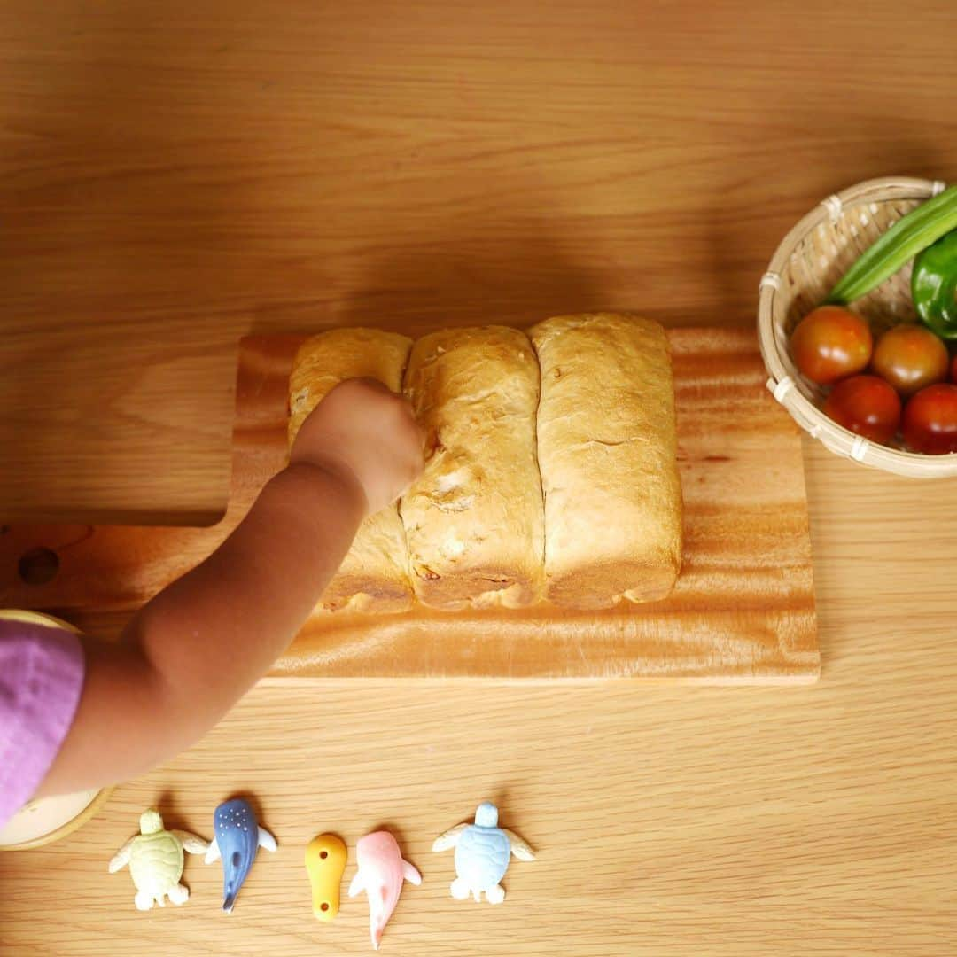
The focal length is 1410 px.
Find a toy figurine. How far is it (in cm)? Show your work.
Pixel: (237, 845)
Opposite edges: (229, 913), (240, 797)
Size in pixels = sqrt((240 - 229)**2 + (913 - 797)**2) = 117 px
Physical size ~ 5.2 cm
Distance = focal length * physical size / size in pixels = 1410 * 5.2 / 117 = 62.7 cm
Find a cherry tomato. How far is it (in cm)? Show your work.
Pixel: (830, 345)
Opposite edges: (793, 356), (870, 332)
Size in pixels = sqrt((870 - 793)**2 + (356 - 332)**2) = 81 px
Physical size ~ 3.8 cm
Distance = focal length * physical size / size in pixels = 1410 * 3.8 / 81 = 66.1 cm
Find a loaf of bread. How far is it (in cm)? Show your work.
Pixel: (607, 459)
Opposite edges: (601, 313), (615, 602)
Size in pixels = sqrt((615 - 601)**2 + (602 - 313)**2) = 289 px
Physical size ~ 12.7 cm
Distance = focal length * physical size / size in pixels = 1410 * 12.7 / 289 = 62.0 cm
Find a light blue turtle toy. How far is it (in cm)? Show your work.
Pixel: (482, 854)
Opposite edges: (476, 899), (490, 802)
Size in pixels = sqrt((490 - 476)**2 + (899 - 802)**2) = 98 px
Physical size ~ 4.4 cm
Distance = focal length * physical size / size in pixels = 1410 * 4.4 / 98 = 63.3 cm
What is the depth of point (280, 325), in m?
0.73
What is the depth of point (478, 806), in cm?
63.6
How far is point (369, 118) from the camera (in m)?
0.78
